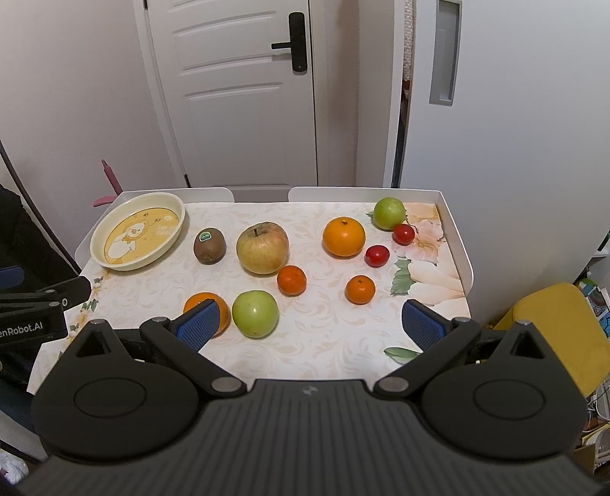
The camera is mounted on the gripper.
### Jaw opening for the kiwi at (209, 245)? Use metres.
0.050

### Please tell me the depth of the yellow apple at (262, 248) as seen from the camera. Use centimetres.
36.4

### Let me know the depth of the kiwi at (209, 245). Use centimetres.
40.5

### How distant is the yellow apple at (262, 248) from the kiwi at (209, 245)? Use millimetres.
97

